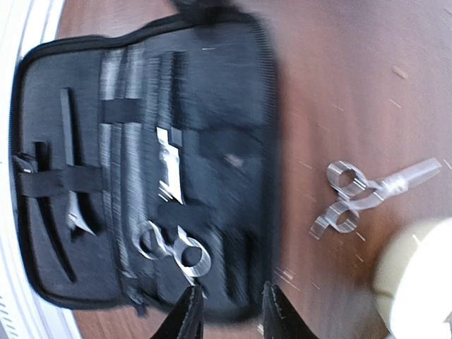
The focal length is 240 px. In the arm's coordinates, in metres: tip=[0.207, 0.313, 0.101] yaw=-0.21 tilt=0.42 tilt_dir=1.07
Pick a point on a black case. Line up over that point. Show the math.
Black case: pixel (219, 90)
Going straight down, the gripper lands at: (220, 244)
Offset right in the picture ≈ 0.001 m
Offset up in the picture ≈ 0.109 m
Picture right, in the arm's axes = (cos(yaw), sin(yaw)) = (cos(-0.21), sin(-0.21)) = (0.978, -0.208)
Picture up, in the arm's axes = (-sin(yaw), cos(yaw)) = (0.208, 0.978)
Move = offset right × picture right + offset up × picture up = 0.001 × (0.978, -0.208) + 0.109 × (0.208, 0.978) = (0.024, 0.106) m
New position = tip + move = (0.207, 0.313) + (0.024, 0.106) = (0.231, 0.419) m
Length of the move = √(0.024² + 0.106²) = 0.109 m
Lined up already (within 0.02 m)? 0.109 ≥ 0.02, so no
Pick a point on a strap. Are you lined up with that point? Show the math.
Strap: pixel (83, 179)
Going straight down, the gripper lands at: (220, 244)
Offset right in the picture ≈ -0.099 m
Offset up in the picture ≈ 0.048 m
Picture right, in the arm's axes = (cos(yaw), sin(yaw)) = (cos(-0.21), sin(-0.21)) = (0.978, -0.208)
Picture up, in the arm's axes = (-sin(yaw), cos(yaw)) = (0.208, 0.978)
Move = offset right × picture right + offset up × picture up = -0.099 × (0.978, -0.208) + 0.048 × (0.208, 0.978) = (-0.087, 0.068) m
New position = tip + move = (0.207, 0.313) + (-0.087, 0.068) = (0.120, 0.381) m
Length of the move = √((-0.087)² + 0.068²) = 0.110 m
Lined up (within 0.02 m)? 0.110 ≥ 0.02, so no
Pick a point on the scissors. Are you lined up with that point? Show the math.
Scissors: pixel (396, 183)
Going straight down, the gripper lands at: (220, 244)
Offset right in the picture ≈ 0.170 m
Offset up in the picture ≈ 0.035 m
Picture right, in the arm's axes = (cos(yaw), sin(yaw)) = (cos(-0.21), sin(-0.21)) = (0.978, -0.208)
Picture up, in the arm's axes = (-sin(yaw), cos(yaw)) = (0.208, 0.978)
Move = offset right × picture right + offset up × picture up = 0.170 × (0.978, -0.208) + 0.035 × (0.208, 0.978) = (0.174, -0.001) m
New position = tip + move = (0.207, 0.313) + (0.174, -0.001) = (0.381, 0.312) m
Length of the move = √(0.174² + (-0.001)²) = 0.174 m
Lined up (within 0.02 m)? 0.174 ≥ 0.02, so no
